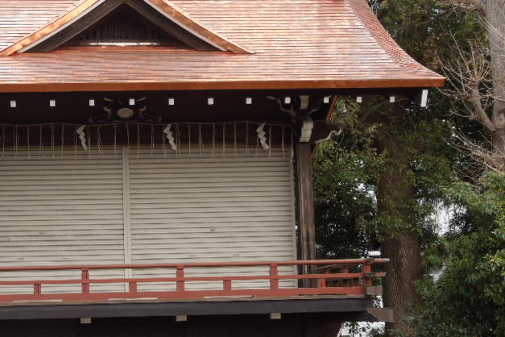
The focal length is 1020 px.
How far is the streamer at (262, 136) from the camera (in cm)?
1458.4
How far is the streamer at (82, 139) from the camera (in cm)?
1439.1
